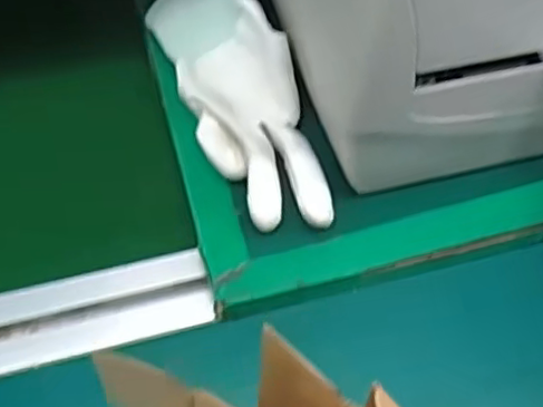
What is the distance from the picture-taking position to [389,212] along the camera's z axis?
1.155 feet

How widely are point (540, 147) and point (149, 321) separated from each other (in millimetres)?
212

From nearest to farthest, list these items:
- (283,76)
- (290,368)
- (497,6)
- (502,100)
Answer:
1. (290,368)
2. (497,6)
3. (502,100)
4. (283,76)

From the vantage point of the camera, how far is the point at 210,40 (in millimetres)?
392

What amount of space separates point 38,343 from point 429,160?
0.204 m

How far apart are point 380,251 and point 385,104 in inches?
3.02

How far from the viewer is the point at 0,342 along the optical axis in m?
0.339

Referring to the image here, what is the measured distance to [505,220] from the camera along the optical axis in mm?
345

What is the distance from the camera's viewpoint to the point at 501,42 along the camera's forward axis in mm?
302

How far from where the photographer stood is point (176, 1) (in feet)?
1.317

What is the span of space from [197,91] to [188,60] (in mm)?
27

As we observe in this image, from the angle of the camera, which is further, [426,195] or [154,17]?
[154,17]

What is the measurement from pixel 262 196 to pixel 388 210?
0.207 feet

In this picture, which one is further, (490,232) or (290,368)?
(490,232)

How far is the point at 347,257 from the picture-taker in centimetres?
33.9

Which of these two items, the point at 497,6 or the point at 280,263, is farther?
the point at 280,263

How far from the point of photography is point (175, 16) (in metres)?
0.400

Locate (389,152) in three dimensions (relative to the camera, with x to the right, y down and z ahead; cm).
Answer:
(5.5, -2.4, 33.4)

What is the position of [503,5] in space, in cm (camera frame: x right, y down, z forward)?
(9.2, -7.9, 28.4)

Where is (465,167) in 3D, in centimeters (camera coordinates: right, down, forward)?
(9.5, -1.8, 35.3)

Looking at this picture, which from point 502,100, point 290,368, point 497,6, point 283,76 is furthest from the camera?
point 283,76

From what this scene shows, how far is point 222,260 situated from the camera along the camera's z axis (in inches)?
13.33

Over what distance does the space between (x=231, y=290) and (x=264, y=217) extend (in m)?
0.037
